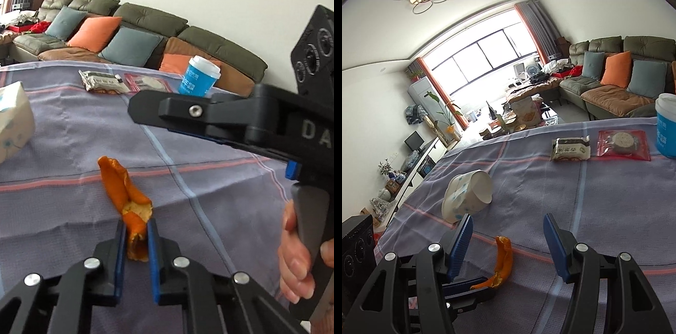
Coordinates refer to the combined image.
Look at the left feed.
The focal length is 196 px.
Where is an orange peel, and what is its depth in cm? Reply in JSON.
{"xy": [126, 187], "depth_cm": 13.6}
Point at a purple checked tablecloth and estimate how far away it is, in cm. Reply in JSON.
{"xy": [42, 225], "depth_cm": 10.8}
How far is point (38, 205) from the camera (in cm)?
11.5
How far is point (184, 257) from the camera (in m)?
0.083
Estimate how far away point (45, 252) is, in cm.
9.8
